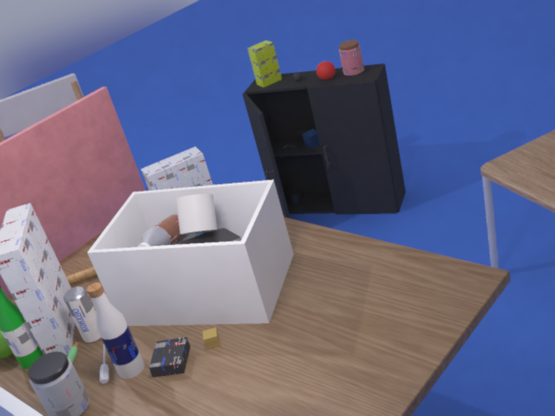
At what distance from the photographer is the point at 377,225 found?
10.109 ft

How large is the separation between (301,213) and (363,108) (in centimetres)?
65.4

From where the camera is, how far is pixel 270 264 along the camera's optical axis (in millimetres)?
1613

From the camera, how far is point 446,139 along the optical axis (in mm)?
3613

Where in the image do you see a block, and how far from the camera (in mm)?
(211,338), 1529 mm

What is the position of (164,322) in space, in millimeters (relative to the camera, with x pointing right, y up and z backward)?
(-266, -270, -1651)

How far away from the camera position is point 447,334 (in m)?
1.412

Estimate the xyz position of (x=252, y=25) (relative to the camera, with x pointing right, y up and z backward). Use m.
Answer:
(-0.220, 1.624, -6.251)

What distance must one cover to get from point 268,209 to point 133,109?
3.688 meters

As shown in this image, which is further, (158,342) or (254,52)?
(254,52)

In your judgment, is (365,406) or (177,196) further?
(177,196)

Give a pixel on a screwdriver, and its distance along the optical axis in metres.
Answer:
(104, 369), 1.538 metres

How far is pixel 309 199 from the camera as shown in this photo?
3.389 m

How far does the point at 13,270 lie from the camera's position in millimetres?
1516

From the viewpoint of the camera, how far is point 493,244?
2539 mm

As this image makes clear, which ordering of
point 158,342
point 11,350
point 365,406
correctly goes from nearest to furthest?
1. point 365,406
2. point 158,342
3. point 11,350

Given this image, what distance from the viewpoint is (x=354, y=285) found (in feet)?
5.305

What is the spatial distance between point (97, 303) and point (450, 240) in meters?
1.789

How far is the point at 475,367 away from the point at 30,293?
1.416 meters
